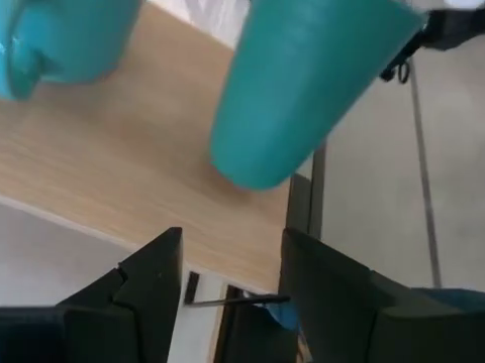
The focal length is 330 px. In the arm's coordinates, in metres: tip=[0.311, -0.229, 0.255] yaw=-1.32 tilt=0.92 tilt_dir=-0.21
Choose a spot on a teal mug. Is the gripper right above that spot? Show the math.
Teal mug: pixel (26, 41)
Going straight down, the gripper lands at: (136, 283)
Gap right in the picture: about -0.079 m
Gap up in the picture: about 0.094 m
Picture right, in the arm's axes = (cos(yaw), sin(yaw)) = (cos(-1.32), sin(-1.32)) = (0.248, -0.969)
Picture up, in the arm's axes = (-sin(yaw), cos(yaw)) = (0.969, 0.248)
Move = gap right * picture right + gap up * picture up = -0.079 * (0.248, -0.969) + 0.094 * (0.969, 0.248) = (0.071, 0.100) m
Target = tip + move = (0.311, -0.229) + (0.071, 0.100) = (0.382, -0.129) m
Length of the move = sqrt(0.071^2 + 0.100^2) = 0.123 m
Lined up (within 0.02 m)? 0.123 >= 0.02, so no
